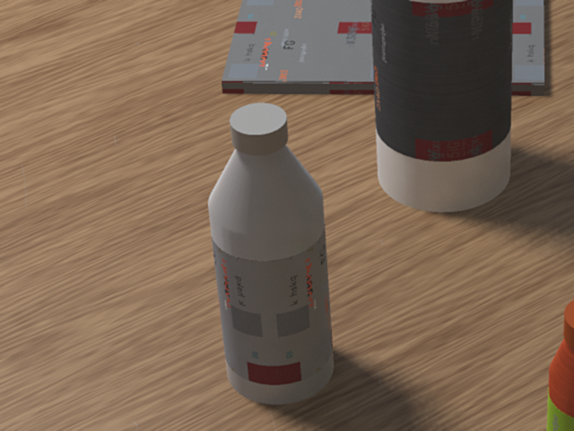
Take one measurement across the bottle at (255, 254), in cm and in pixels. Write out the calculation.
Real size ~ 6.1 cm
Opposite edges: (214, 259), (326, 247)
Size in the image = sqrt((326 - 214)**2 + (259 - 247)**2) = 113 px
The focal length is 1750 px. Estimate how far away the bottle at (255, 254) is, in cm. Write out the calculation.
Depth = focal length * real size / size in the image = 1750 * 6.1 / 113 = 94.5 cm
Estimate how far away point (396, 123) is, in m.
1.107
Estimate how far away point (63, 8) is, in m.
1.376
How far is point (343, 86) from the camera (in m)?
1.248
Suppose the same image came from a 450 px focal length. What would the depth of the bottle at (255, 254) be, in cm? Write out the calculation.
Depth = focal length * real size / size in the image = 450 * 6.1 / 113 = 24.3 cm
